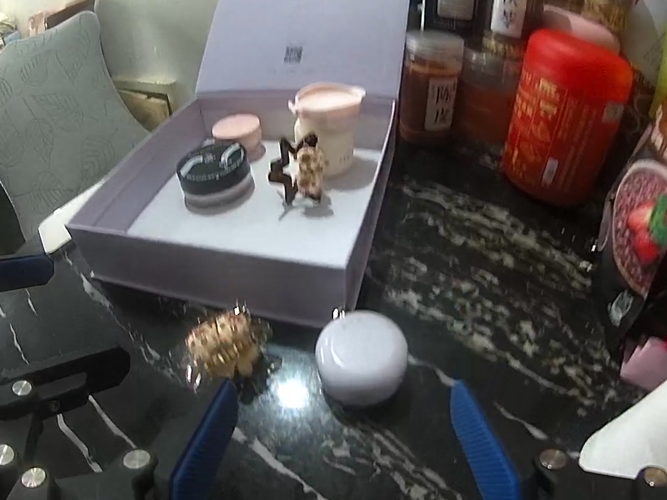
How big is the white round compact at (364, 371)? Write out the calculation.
Real size ~ 5.1 cm
Edges: (354, 312), (371, 404)
Size in the image = sqrt((371 - 354)**2 + (404 - 312)**2) = 94 px
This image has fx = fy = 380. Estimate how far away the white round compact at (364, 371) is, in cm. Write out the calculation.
Depth = focal length * real size / size in the image = 380 * 5.1 / 94 = 20.6 cm
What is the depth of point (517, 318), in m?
0.249
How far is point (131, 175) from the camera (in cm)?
30.2
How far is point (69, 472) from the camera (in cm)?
17.5
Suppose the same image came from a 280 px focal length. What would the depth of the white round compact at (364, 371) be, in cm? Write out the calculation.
Depth = focal length * real size / size in the image = 280 * 5.1 / 94 = 15.2 cm
